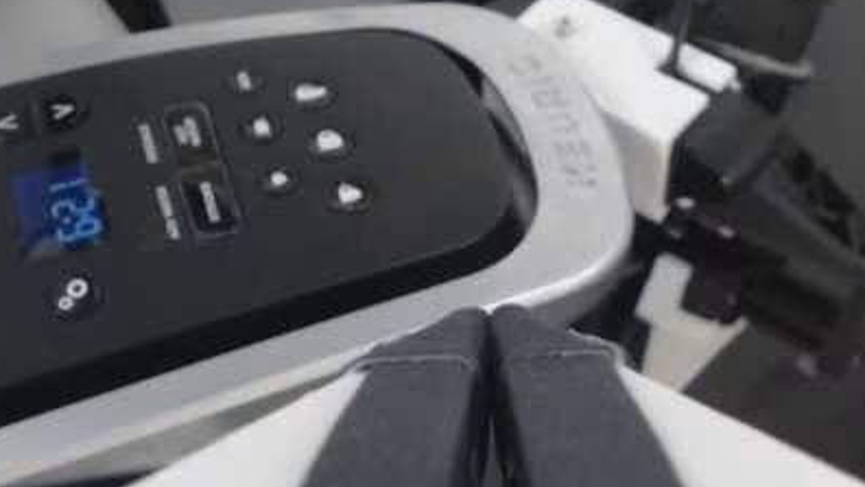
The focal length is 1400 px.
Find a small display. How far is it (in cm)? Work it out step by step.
Location: (60, 208)
Opposite edges: (18, 213), (99, 194)
Span in pixels = √((99 - 18)² + (213 - 194)²) = 83 px
Real span ≈ 1.7 cm
Depth = focal length · real span / span in pixels = 1400 · 1.7 / 83 = 28.7 cm
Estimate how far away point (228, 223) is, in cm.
29.0
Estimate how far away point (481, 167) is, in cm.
30.7
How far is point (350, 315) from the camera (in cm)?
28.4
